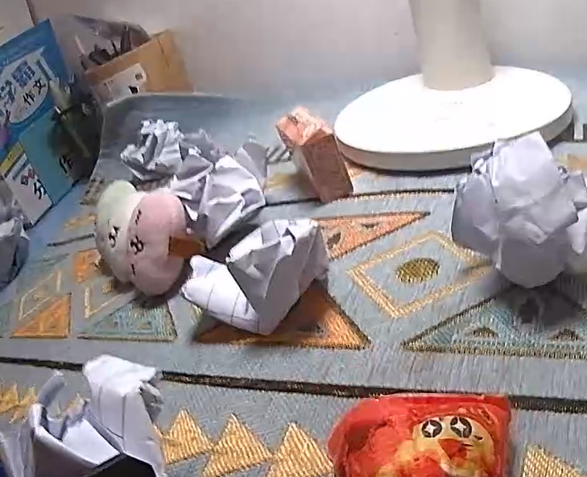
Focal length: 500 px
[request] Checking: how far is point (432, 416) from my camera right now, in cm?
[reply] 11.2 centimetres
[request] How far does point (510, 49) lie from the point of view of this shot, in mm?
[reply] 351 millimetres
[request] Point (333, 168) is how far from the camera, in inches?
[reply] 10.5 inches
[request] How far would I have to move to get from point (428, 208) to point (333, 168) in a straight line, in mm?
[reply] 58 millimetres
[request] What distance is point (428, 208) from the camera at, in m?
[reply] 0.237 metres
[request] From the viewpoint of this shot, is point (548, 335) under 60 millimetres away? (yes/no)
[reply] no
